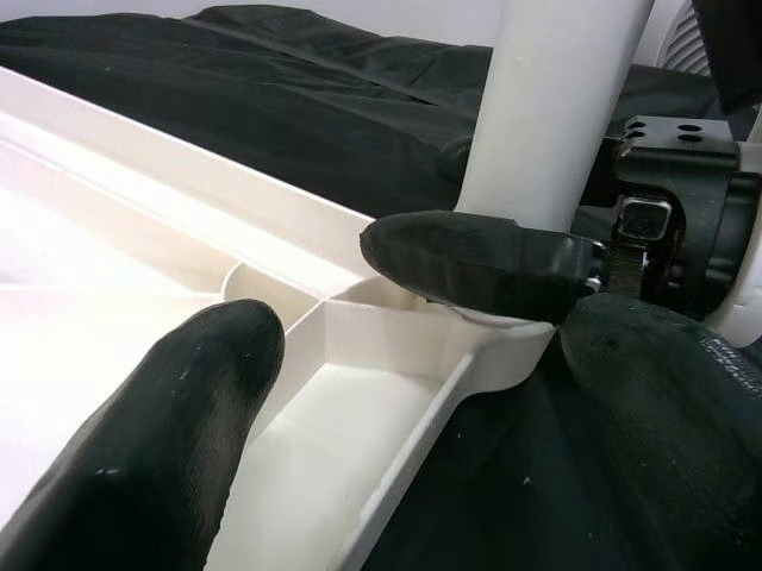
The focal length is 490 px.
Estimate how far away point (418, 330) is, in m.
0.16
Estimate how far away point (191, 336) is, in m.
0.07
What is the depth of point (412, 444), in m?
0.13
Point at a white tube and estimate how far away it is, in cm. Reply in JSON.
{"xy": [562, 58], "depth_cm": 13.0}
